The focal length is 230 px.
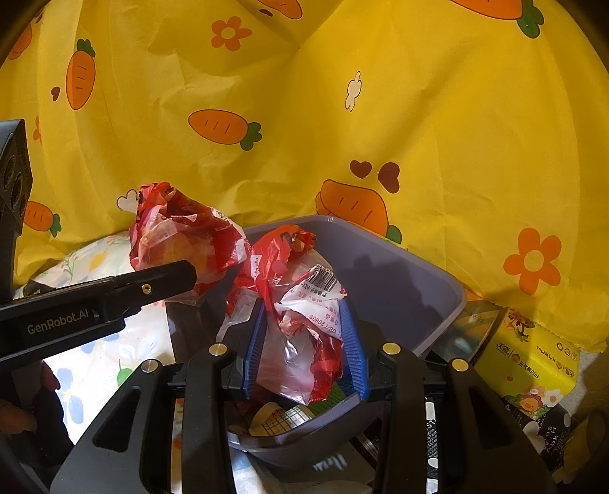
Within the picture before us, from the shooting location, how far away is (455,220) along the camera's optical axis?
27.0cm

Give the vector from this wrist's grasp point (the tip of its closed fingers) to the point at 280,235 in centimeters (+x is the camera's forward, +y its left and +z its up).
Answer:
(0.2, 1.3, 4.4)

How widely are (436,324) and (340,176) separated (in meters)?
0.286

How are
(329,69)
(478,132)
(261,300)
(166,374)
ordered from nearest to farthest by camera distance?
(166,374) < (261,300) < (478,132) < (329,69)

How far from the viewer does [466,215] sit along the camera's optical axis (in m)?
0.251

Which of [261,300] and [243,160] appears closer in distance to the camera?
[261,300]

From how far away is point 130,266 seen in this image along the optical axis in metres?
0.334

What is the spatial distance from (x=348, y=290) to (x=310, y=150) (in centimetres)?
30.9

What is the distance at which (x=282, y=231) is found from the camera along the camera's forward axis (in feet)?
0.442

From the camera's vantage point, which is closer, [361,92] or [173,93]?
[361,92]

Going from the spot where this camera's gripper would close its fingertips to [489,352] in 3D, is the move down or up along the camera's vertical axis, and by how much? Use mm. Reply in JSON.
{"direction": "down", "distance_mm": 84}

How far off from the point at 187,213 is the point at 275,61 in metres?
0.465

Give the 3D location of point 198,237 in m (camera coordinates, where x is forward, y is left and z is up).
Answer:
(0.132, 0.063, 0.007)

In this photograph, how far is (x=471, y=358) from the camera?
0.682 feet

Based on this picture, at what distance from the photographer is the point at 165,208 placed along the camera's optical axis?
12.2cm

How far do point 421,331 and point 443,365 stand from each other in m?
0.181

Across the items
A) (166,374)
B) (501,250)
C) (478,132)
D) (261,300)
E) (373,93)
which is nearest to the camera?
(166,374)

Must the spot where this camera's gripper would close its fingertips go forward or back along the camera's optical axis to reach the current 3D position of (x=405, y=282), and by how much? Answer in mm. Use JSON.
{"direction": "forward", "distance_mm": 111}

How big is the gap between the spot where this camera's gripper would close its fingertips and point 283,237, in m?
0.044

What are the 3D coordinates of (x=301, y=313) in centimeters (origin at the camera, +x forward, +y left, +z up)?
(11.0, 0.1, -3.1)

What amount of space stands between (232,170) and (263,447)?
531 millimetres

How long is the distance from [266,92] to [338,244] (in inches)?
14.84

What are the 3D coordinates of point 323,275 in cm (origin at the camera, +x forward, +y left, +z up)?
(12.2, -1.1, -1.4)

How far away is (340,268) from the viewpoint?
0.328 meters

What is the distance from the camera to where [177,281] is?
119 mm

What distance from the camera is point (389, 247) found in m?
0.254

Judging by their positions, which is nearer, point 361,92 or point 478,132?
point 478,132
